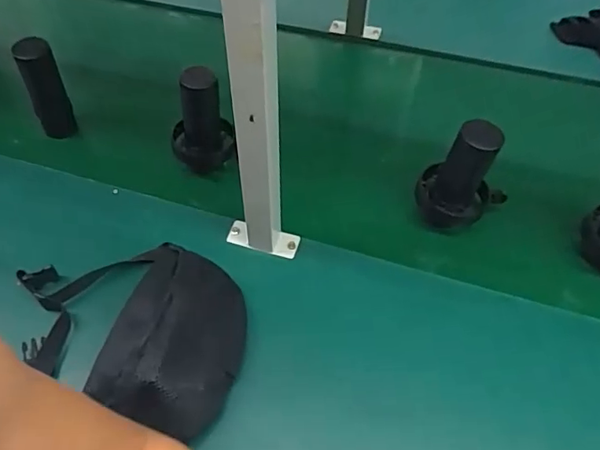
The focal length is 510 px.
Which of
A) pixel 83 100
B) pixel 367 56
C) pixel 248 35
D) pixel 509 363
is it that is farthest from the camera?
pixel 367 56

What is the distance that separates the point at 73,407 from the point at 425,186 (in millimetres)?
569

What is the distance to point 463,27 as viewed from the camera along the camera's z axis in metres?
1.35

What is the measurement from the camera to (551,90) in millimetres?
1013

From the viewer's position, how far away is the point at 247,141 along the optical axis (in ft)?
1.81

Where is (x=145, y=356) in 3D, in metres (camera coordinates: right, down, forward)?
(-0.160, 0.136, 0.522)

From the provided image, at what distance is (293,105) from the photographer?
98.0 cm

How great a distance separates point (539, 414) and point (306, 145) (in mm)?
520

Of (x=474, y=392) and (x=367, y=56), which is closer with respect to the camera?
(x=474, y=392)

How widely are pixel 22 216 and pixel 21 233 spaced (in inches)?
1.14

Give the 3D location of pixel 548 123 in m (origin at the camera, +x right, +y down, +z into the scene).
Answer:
(0.480, -0.196, 1.024)

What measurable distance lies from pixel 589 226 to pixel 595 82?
0.42m

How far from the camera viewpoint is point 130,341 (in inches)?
20.74

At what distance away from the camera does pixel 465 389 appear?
604 millimetres

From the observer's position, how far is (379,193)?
89.3cm

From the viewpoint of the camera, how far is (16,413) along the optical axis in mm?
272

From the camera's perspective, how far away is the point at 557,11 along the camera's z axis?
1302mm

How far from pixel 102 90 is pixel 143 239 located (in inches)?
16.06

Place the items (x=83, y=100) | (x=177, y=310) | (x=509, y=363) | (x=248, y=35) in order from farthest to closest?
(x=83, y=100)
(x=509, y=363)
(x=177, y=310)
(x=248, y=35)

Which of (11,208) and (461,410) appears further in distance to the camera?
(11,208)

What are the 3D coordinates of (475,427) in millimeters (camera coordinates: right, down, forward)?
(195, 226, 584)

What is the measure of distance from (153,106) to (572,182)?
0.73 metres

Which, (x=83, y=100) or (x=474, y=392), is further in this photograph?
(x=83, y=100)
